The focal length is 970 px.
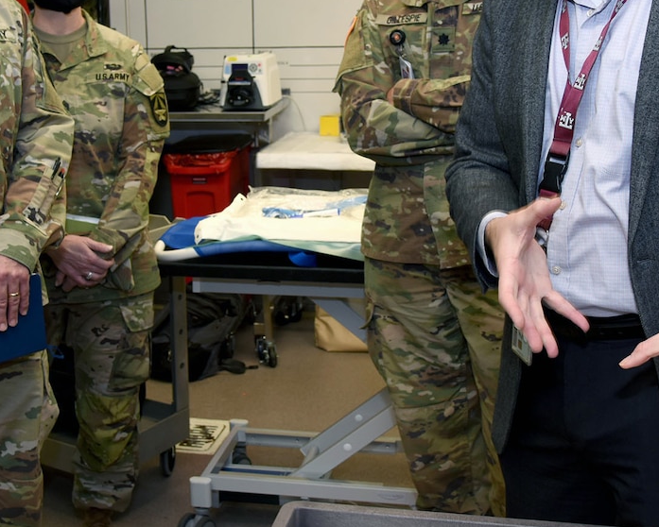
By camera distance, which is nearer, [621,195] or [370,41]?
[621,195]

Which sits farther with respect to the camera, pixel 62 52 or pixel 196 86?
pixel 196 86

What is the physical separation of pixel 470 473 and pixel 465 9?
3.91 feet

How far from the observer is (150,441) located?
2.98 m

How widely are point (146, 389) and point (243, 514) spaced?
0.93 m

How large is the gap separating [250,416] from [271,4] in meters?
2.62

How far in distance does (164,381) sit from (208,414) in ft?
1.26

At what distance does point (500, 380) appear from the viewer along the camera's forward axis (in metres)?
1.43

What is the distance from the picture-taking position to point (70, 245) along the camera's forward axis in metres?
2.44

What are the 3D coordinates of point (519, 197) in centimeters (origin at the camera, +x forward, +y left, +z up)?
(138, -27, 9)

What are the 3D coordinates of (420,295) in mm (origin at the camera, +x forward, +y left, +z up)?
(2415, -225, -78)

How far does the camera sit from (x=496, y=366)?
2.33 meters

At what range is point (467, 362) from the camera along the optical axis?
8.07 feet

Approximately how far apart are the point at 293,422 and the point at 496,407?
94.3 inches

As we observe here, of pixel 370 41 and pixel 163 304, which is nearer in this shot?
pixel 370 41

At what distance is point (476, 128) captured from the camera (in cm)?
148

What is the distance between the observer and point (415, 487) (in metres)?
2.66

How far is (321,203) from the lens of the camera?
10.1 feet

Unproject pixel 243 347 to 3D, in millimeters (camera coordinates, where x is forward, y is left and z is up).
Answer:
(4721, 419, -405)

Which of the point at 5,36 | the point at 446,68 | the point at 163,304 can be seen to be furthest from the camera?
the point at 163,304

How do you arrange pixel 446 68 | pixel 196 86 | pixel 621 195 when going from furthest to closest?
1. pixel 196 86
2. pixel 446 68
3. pixel 621 195

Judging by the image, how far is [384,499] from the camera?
2.80 metres

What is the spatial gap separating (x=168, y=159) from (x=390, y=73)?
2479 millimetres
